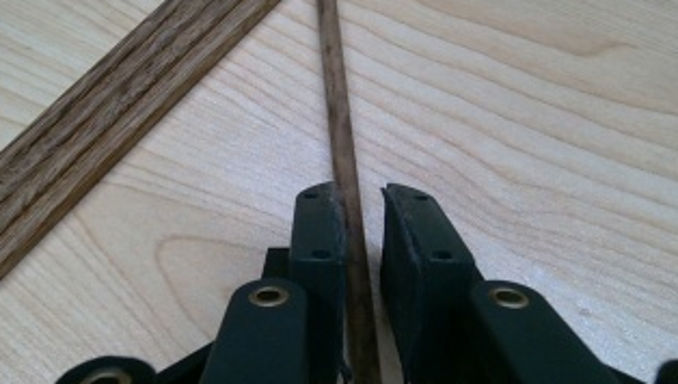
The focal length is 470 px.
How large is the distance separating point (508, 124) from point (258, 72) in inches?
2.92

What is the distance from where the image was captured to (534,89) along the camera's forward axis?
0.140 meters

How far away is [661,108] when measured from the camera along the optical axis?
0.454 feet

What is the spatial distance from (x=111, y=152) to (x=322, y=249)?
76mm

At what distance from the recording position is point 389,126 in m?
0.133

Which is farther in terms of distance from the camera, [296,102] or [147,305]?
[296,102]

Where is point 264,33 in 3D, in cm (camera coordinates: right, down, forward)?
(-2.4, -5.0, 14.9)

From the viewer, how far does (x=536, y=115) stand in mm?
136

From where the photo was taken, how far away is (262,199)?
120 millimetres

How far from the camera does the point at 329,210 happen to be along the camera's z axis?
0.088 meters

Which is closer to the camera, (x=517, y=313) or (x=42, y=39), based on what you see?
(x=517, y=313)

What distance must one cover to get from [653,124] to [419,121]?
66 millimetres

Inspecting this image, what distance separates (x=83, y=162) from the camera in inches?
4.72

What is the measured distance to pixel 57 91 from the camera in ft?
0.446

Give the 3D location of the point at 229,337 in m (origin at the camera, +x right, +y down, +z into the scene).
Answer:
(-0.014, 0.019, 0.060)

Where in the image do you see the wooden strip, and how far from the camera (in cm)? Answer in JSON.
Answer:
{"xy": [70, 145], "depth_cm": 12.2}

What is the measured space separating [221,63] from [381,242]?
79mm

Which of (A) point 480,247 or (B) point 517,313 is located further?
(A) point 480,247

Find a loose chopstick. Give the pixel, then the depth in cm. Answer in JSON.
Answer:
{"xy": [337, 132], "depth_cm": 13.0}
